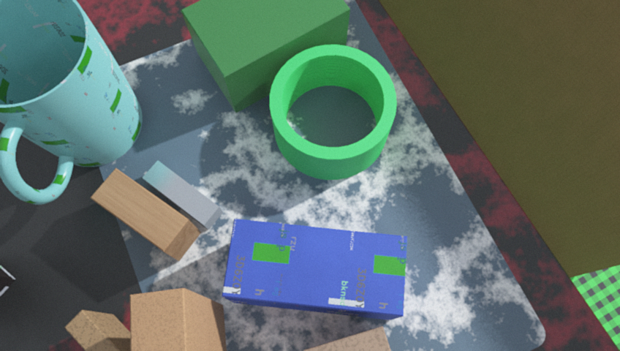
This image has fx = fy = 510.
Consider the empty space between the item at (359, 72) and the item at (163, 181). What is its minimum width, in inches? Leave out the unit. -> 2.6
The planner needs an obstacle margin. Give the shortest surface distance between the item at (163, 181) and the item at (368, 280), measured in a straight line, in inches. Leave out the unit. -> 1.0
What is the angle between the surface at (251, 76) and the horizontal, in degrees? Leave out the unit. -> 90
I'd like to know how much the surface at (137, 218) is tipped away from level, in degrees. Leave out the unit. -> 0
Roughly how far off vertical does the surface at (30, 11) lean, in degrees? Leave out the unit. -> 1
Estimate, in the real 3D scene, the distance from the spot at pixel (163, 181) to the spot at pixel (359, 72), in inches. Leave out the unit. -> 6.9
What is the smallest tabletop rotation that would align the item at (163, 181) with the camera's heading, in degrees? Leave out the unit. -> 52
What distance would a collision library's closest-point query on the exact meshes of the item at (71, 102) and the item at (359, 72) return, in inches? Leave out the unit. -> 4.2
